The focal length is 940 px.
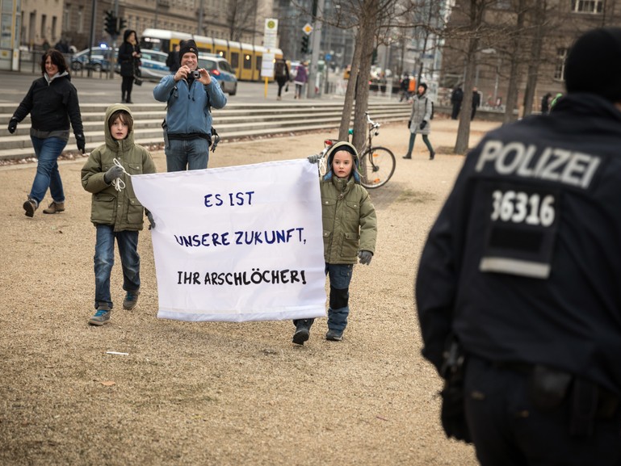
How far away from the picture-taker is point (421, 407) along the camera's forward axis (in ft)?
18.1

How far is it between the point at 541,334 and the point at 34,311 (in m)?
5.44

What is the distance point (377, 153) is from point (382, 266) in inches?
268

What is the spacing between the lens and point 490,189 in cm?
251

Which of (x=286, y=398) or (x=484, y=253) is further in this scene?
(x=286, y=398)

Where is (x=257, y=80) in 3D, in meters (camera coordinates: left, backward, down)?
(4.08, -71.69, -11.68)

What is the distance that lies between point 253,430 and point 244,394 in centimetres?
61

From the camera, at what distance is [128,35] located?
2362 centimetres

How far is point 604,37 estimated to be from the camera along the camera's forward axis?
2.54 meters

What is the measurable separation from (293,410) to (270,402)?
0.56 feet

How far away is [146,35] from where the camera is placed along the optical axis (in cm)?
6083

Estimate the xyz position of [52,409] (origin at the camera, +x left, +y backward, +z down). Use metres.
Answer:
(1.38, -5.00, 0.94)

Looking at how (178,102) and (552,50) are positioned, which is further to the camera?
(552,50)

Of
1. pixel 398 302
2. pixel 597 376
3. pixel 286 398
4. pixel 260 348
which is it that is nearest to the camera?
pixel 597 376

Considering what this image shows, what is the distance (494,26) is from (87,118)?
9461mm

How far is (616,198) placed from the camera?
7.77 ft

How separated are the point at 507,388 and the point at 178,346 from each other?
4323 millimetres

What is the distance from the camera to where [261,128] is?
2813 cm

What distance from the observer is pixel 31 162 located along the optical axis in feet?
52.1

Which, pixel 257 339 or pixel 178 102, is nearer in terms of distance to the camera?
pixel 257 339

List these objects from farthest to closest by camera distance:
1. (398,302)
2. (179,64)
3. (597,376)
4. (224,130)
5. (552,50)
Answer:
(552,50) → (224,130) → (179,64) → (398,302) → (597,376)

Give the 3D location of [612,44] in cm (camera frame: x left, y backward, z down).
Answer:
(-81, -251, -51)

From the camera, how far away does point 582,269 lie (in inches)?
93.3
